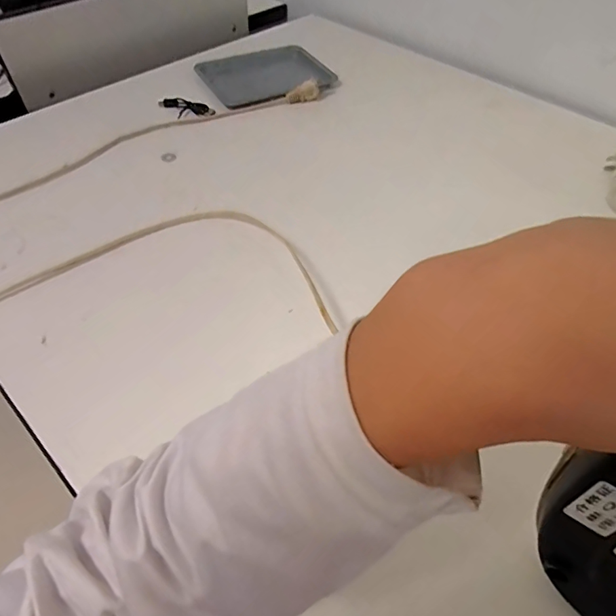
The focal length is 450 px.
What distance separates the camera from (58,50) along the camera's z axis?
0.593 m

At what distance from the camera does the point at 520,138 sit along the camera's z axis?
66.3 centimetres

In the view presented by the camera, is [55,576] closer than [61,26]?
Yes

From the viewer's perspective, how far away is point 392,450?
11.1 cm

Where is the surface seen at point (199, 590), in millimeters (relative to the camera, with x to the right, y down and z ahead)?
(-38, 99, 158)

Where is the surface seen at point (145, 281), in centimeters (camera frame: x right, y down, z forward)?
(-16.2, -2.6, 44.9)

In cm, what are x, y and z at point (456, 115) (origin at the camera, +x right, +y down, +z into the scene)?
(21.7, -28.0, 65.6)

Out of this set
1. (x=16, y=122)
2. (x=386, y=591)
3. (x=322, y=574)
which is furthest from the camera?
(x=16, y=122)

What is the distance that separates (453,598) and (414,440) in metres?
0.204

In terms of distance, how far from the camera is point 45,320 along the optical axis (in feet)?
1.365

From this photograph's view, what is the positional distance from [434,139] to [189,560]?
659mm

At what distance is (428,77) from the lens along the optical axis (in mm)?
627

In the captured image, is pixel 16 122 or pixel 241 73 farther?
pixel 241 73

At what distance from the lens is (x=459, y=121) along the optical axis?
2.167 feet

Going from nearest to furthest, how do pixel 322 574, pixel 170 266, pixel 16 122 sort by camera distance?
1. pixel 322 574
2. pixel 170 266
3. pixel 16 122

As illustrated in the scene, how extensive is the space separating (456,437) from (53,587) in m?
0.174

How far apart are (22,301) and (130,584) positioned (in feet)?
0.973

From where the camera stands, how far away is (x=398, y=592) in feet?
0.829

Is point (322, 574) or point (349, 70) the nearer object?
point (322, 574)

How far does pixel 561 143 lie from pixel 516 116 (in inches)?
2.95

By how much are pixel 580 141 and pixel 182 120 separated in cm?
54.4

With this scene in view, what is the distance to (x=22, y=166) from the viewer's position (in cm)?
59.9

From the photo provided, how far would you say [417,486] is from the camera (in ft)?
0.410
